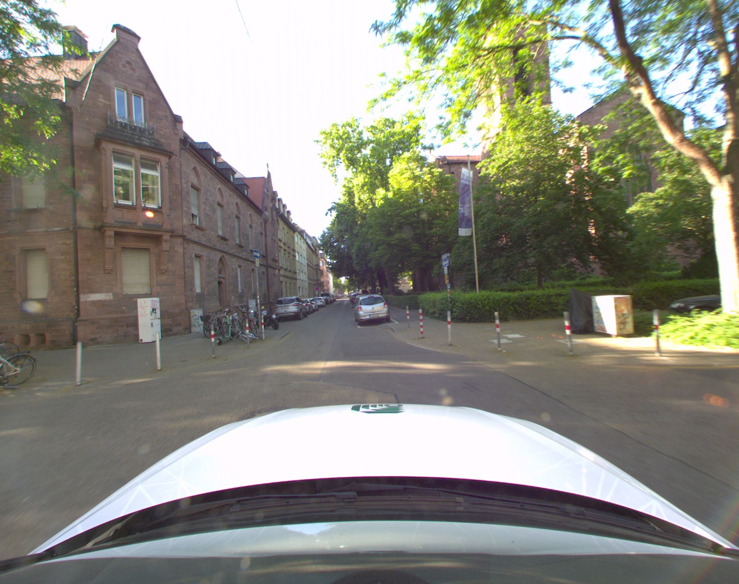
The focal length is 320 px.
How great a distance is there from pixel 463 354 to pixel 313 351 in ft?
12.8

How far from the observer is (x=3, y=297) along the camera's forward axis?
12.7 m

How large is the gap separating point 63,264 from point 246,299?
1210cm

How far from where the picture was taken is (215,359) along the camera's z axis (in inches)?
356

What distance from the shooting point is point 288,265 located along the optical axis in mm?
42313

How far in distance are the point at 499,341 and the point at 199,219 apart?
16449 millimetres

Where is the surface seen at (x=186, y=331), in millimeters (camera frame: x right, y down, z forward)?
(-8476, 1801, 14842)

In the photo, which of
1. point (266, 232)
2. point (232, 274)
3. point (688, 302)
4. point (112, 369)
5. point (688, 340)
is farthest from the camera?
point (266, 232)

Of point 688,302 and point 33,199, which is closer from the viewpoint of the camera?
point 688,302

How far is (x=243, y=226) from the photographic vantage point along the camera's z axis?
2456 centimetres

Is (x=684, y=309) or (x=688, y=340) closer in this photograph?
(x=688, y=340)

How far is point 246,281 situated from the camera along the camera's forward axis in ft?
80.9

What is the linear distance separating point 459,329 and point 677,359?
19.0 feet

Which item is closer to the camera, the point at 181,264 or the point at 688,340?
the point at 688,340

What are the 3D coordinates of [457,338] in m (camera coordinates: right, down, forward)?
(2.75, 1.41, 9.81)

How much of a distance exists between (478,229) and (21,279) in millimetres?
20237

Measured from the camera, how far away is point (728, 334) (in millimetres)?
6861

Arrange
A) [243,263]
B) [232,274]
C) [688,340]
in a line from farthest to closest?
[243,263] > [232,274] > [688,340]

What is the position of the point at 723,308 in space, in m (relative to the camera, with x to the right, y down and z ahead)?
(8.89, 0.42, 7.83)

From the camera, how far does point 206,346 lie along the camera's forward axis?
11288 mm

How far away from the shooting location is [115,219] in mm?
12484

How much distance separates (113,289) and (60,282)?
1820 mm

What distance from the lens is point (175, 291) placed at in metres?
14.7
